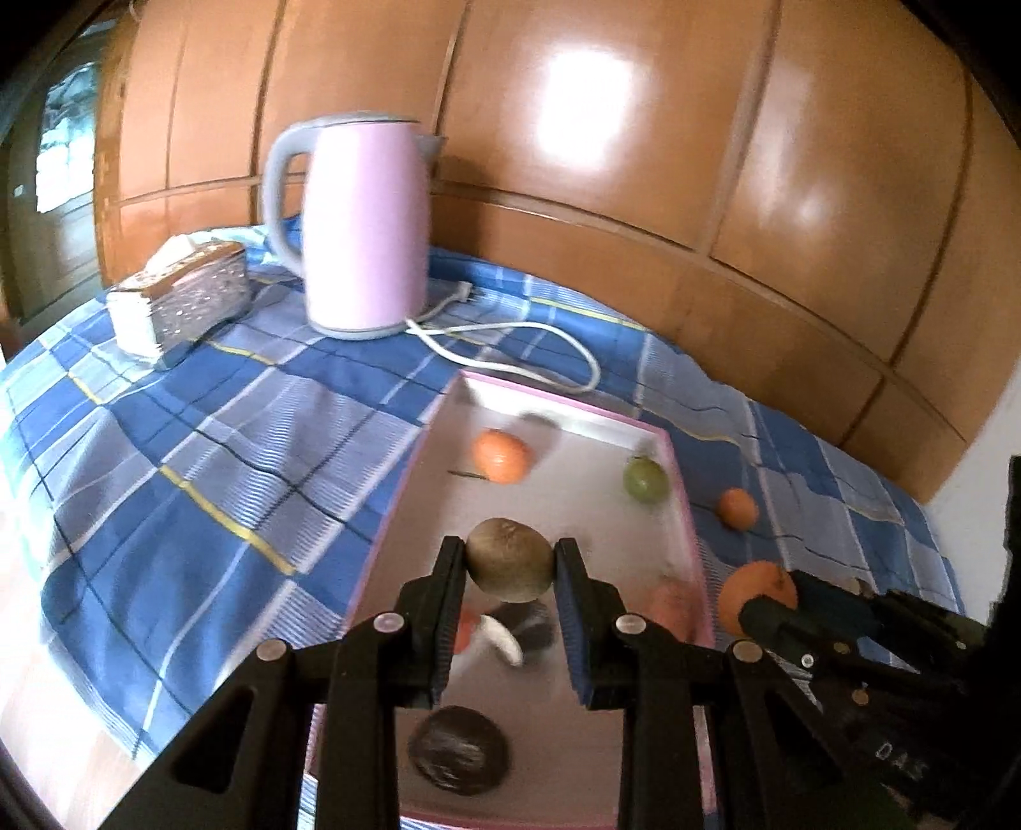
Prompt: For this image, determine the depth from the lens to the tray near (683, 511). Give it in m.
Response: Maybe 0.258 metres.

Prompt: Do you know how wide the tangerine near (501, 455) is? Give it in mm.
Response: It's about 43 millimetres across.

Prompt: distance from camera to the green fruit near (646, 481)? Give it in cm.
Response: 28.1 centimetres or so.

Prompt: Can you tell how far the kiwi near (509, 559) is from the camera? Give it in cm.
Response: It's roughly 11.0 centimetres from the lens.

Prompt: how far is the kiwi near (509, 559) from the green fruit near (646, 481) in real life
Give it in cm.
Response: 20.0 centimetres or so.

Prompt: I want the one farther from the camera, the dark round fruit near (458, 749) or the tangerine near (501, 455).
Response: The tangerine is the farther one.

